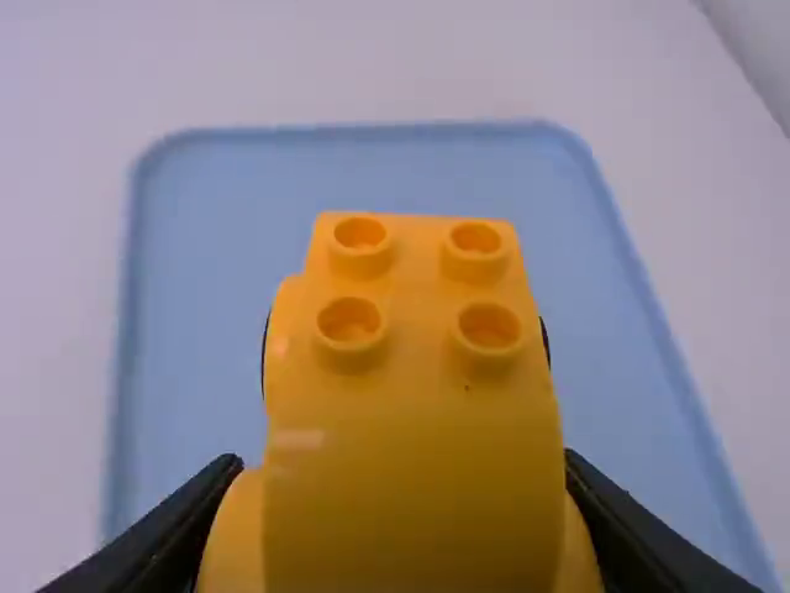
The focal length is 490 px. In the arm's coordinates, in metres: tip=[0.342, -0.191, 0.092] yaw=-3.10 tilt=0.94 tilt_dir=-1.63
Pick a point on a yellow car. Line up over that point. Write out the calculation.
Yellow car: at (414, 395)
Spot straight below the gripper: (400, 479)
Gap right in the picture ≈ -0.004 m
Gap up in the picture ≈ 0.004 m
Picture right, in the arm's axes = (cos(yaw), sin(yaw)) = (cos(-3.10), sin(-3.10)) = (-0.999, -0.042)
Picture up, in the arm's axes = (-sin(yaw), cos(yaw)) = (0.042, -0.999)
Move = gap right × picture right + gap up × picture up = -0.004 × (-0.999, -0.042) + 0.004 × (0.042, -0.999) = (0.004, -0.004) m
New position = tip + move = (0.342, -0.191) + (0.004, -0.004) = (0.346, -0.195) m
Distance to move = √(0.004² + (-0.004)²) = 0.006 m
Lined up before the move (within 0.02 m)? 0.006 < 0.02, so yes
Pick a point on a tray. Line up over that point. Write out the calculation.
Tray: at (221, 247)
Spot straight below the gripper: (400, 479)
Gap right in the picture ≈ -0.080 m
Gap up in the picture ≈ 0.134 m
Picture right, in the arm's axes = (cos(yaw), sin(yaw)) = (cos(-3.10), sin(-3.10)) = (-0.999, -0.042)
Picture up, in the arm's axes = (-sin(yaw), cos(yaw)) = (0.042, -0.999)
Move = gap right × picture right + gap up × picture up = -0.080 × (-0.999, -0.042) + 0.134 × (0.042, -0.999) = (0.086, -0.131) m
New position = tip + move = (0.342, -0.191) + (0.086, -0.131) = (0.428, -0.322) m
Distance to move = √(0.086² + (-0.131)²) = 0.157 m
Lined up before the move (within 0.02 m)? 0.157 ≥ 0.02, so no
